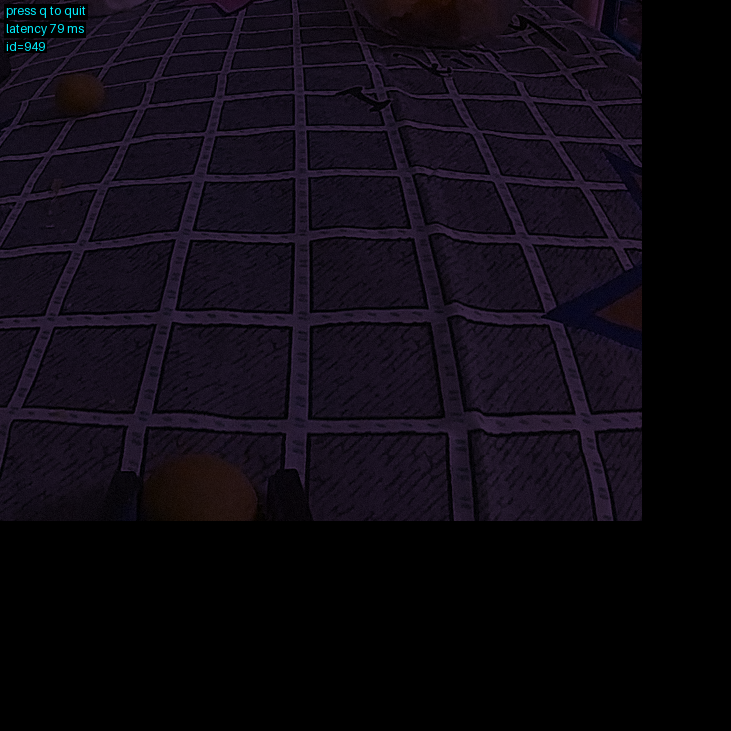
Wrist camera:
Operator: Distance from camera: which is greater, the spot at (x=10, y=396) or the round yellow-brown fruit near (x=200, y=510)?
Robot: the spot at (x=10, y=396)
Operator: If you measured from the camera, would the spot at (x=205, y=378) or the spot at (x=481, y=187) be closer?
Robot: the spot at (x=205, y=378)
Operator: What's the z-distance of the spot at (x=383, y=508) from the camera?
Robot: 12.3 centimetres
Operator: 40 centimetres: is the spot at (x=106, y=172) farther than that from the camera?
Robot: no
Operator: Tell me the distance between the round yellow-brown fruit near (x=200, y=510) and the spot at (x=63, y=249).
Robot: 13.7 centimetres
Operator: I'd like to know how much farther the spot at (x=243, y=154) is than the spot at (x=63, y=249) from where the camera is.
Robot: 4.4 centimetres
